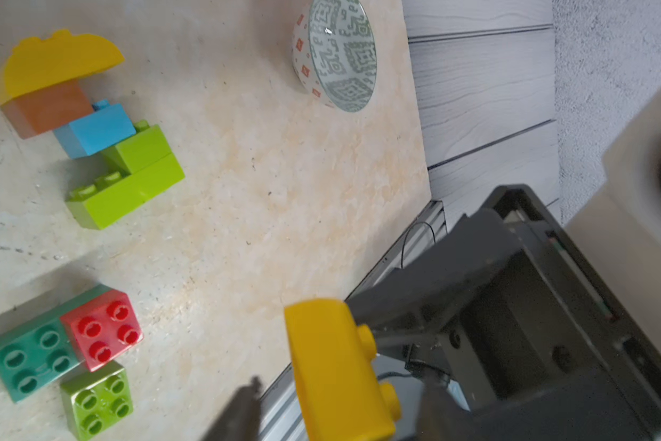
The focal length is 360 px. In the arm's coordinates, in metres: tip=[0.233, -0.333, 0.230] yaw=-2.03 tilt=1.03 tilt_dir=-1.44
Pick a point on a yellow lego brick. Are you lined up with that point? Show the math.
Yellow lego brick: at (58, 60)
Where the gripper would land if lowered vertically: (52, 289)
Gap right in the image ≈ -0.011 m
Gap up in the image ≈ 0.121 m
Image right, in the arm's axes = (cos(yaw), sin(yaw)) = (cos(-2.03), sin(-2.03)) = (-0.443, -0.896)
Image up, in the arm's axes = (-sin(yaw), cos(yaw)) = (0.896, -0.443)
Move = gap right × image right + gap up × image up = -0.011 × (-0.443, -0.896) + 0.121 × (0.896, -0.443) = (0.113, -0.044) m
New position = tip + move = (0.233, -0.333) + (0.113, -0.044) = (0.346, -0.377) m
Length of the move = √(0.113² + (-0.044)²) = 0.121 m
Lined up (within 0.02 m)? 0.121 ≥ 0.02, so no
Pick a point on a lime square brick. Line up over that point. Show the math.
Lime square brick: at (97, 393)
Where the gripper would land if lowered vertically: (52, 289)
Gap right in the image ≈ 0.019 m
Gap up in the image ≈ -0.061 m
Image right, in the arm's axes = (cos(yaw), sin(yaw)) = (cos(-2.03), sin(-2.03)) = (-0.443, -0.896)
Image up, in the arm's axes = (-sin(yaw), cos(yaw)) = (0.896, -0.443)
Move = gap right × image right + gap up × image up = 0.019 × (-0.443, -0.896) + (-0.061) × (0.896, -0.443) = (-0.063, 0.010) m
New position = tip + move = (0.233, -0.333) + (-0.063, 0.010) = (0.170, -0.323) m
Length of the move = √((-0.063)² + 0.010²) = 0.064 m
Lined up before the move (within 0.02 m)? 0.064 ≥ 0.02, so no
